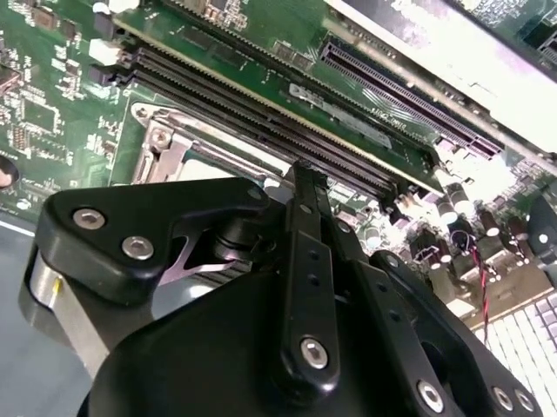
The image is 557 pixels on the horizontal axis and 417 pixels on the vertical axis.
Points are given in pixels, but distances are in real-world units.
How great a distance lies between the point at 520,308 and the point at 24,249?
286 mm

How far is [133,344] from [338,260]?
0.064 m

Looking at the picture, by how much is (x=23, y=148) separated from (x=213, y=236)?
144mm

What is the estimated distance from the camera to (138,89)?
154mm

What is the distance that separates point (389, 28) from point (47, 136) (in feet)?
0.584

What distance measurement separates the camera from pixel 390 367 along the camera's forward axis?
0.068m

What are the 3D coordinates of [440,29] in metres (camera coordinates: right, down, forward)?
(0.031, -0.034, 0.065)

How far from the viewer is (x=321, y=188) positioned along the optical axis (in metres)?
0.145

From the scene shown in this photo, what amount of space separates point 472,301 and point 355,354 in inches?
6.06

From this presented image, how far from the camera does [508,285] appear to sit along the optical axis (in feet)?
0.610

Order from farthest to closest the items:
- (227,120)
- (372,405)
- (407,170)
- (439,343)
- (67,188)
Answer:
(67,188)
(227,120)
(407,170)
(439,343)
(372,405)

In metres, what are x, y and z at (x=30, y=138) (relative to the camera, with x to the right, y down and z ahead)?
(-0.128, -0.036, 0.178)

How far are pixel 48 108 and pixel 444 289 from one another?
0.764 feet

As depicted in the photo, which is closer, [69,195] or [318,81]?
[69,195]

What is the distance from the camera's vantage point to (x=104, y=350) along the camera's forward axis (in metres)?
0.062

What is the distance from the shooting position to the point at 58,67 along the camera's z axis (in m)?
0.150

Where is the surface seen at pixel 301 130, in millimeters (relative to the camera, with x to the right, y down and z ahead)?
(11, -35, 157)

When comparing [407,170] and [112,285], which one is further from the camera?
[407,170]

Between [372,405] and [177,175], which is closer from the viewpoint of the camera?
[372,405]

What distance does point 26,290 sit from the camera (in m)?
0.079

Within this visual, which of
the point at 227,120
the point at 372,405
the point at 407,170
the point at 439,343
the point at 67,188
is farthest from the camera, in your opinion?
the point at 67,188

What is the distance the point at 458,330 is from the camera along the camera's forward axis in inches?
3.70

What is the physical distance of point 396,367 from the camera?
6.7 centimetres
